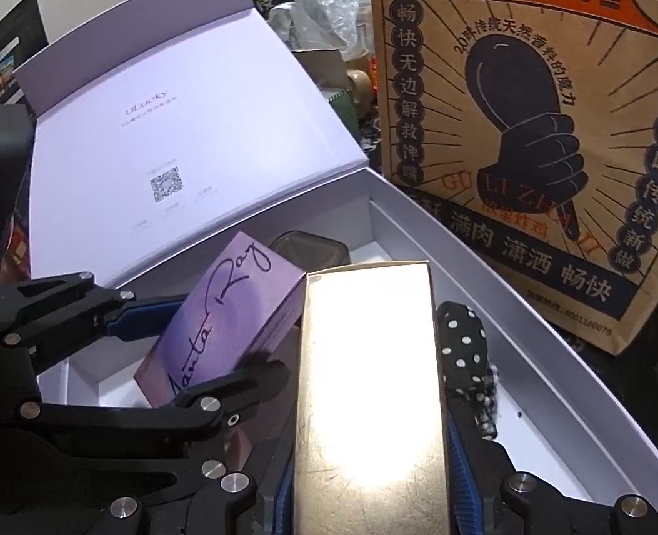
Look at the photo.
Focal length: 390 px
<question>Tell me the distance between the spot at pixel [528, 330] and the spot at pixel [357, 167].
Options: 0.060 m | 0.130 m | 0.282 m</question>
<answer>0.130 m</answer>
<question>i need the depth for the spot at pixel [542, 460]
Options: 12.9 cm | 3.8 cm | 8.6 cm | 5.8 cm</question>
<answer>12.9 cm</answer>
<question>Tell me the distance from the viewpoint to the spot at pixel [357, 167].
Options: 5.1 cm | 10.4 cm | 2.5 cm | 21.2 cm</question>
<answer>21.2 cm</answer>
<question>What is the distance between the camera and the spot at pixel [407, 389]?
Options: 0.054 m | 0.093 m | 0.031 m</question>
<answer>0.093 m</answer>
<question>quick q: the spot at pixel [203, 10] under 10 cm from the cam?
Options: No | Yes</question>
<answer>No</answer>
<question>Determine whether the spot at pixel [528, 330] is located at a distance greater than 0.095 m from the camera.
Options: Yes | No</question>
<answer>Yes</answer>
